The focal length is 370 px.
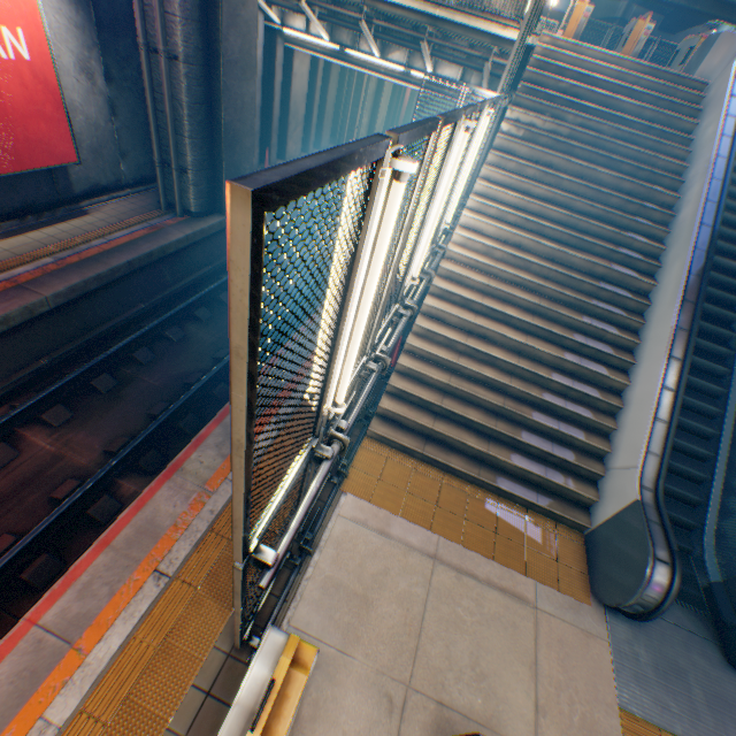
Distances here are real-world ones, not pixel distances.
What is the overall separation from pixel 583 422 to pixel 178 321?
372 inches

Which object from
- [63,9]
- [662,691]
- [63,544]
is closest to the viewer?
[662,691]

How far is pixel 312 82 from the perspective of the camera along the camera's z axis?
1705 centimetres

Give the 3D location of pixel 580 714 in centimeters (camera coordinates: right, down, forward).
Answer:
(250, 409, 434)

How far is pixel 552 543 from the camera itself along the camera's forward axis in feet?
19.4

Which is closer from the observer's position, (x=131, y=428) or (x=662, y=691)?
(x=662, y=691)

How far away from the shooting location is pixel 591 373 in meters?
6.74

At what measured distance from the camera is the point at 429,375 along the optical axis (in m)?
6.68

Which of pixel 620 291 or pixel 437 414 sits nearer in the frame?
pixel 437 414

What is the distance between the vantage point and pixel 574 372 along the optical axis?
6840mm

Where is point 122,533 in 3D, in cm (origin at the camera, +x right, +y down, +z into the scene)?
(-309, 208, 463)

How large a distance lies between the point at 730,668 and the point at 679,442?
332cm

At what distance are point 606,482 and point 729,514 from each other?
1.98 meters

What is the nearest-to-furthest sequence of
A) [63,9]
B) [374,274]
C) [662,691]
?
[374,274] < [662,691] < [63,9]

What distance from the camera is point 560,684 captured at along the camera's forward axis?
452 centimetres

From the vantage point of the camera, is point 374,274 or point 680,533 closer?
point 374,274

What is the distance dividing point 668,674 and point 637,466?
2.67 metres

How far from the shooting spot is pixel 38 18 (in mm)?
7164

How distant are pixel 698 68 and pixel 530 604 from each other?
13.2 metres

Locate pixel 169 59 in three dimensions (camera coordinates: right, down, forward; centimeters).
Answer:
(-461, -717, 855)

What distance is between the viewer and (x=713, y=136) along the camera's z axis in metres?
7.33

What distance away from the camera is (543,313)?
7129 millimetres

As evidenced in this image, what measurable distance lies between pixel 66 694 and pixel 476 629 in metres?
4.47
